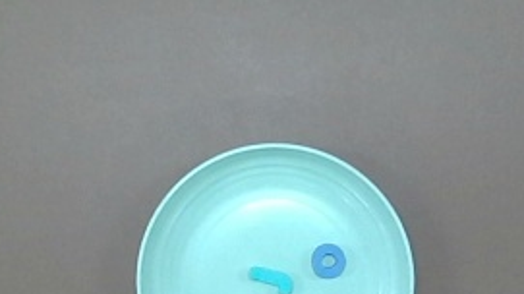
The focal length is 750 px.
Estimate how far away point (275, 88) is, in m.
0.550
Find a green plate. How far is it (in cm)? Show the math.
Location: (275, 244)
Edge pixels: (138, 280), (412, 280)
Size in pixels = 412 - 138 = 274 px
Actual size ≈ 19.6 cm
Depth = focal length * actual size / size in pixels = 750 * 19.6 / 274 = 53.6 cm
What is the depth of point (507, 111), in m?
0.548
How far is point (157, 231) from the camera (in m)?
0.539
